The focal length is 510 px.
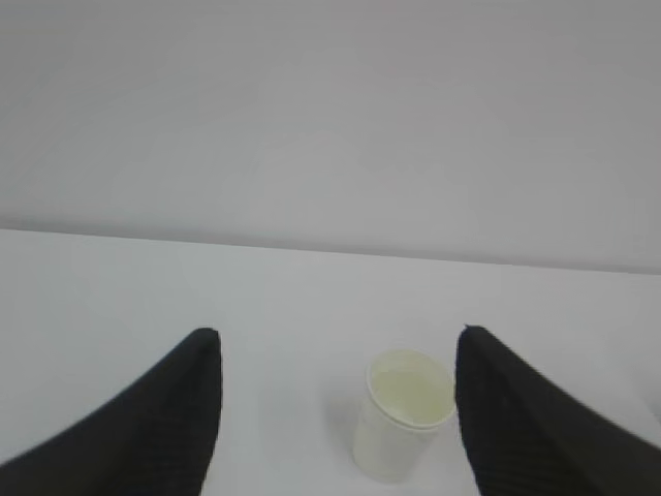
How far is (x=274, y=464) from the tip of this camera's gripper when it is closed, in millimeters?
304

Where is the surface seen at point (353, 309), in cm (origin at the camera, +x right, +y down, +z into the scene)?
(2.5, 8.6, 55.5)

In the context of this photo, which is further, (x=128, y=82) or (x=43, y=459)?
(x=128, y=82)

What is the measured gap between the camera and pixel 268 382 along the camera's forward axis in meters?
0.449

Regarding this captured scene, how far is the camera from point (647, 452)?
0.070 metres

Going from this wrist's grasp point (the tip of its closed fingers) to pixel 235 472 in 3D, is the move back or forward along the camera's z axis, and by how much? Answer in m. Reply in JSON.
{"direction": "forward", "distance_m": 0.253}

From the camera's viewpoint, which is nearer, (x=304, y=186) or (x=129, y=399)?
(x=129, y=399)

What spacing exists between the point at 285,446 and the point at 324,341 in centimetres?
12.5

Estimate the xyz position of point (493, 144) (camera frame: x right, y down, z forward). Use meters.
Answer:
(0.192, -0.103, 0.604)

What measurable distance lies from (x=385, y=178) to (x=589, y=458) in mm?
557

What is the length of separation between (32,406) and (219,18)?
0.370 meters

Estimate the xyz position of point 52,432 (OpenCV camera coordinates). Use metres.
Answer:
(-0.203, 0.146, 0.373)

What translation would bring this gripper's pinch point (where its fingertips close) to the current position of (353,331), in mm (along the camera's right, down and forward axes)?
(22, 72, 406)

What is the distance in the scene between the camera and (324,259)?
2.051 feet

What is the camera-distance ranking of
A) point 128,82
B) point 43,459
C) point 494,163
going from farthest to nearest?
point 494,163
point 128,82
point 43,459

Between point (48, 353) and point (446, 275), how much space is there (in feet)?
1.460

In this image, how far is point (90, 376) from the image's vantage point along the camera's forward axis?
0.420 meters

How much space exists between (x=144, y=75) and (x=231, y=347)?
284 millimetres

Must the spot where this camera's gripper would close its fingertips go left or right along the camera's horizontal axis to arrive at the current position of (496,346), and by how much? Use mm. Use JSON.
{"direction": "right", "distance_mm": 32}

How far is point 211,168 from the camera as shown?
58.4 centimetres

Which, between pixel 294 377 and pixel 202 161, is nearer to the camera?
pixel 294 377

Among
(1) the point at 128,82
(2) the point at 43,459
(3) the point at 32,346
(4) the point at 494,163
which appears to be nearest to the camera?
(2) the point at 43,459

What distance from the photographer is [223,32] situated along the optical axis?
0.496 m

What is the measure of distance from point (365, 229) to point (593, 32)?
1.091 feet

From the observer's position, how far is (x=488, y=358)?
0.100 meters

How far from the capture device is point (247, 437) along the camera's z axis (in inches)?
15.74

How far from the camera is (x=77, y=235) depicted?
22.64 inches
